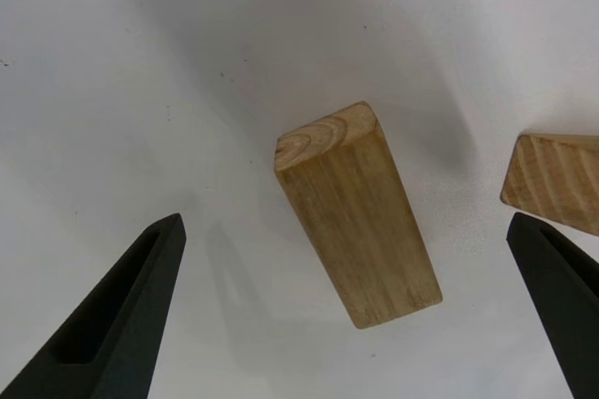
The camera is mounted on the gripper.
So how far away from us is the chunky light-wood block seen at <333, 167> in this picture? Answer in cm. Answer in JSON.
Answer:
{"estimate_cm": 10.8}
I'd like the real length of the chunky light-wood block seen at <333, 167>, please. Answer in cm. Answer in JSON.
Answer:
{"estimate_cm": 6.4}
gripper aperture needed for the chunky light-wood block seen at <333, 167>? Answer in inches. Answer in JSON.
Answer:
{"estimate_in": 1.1}
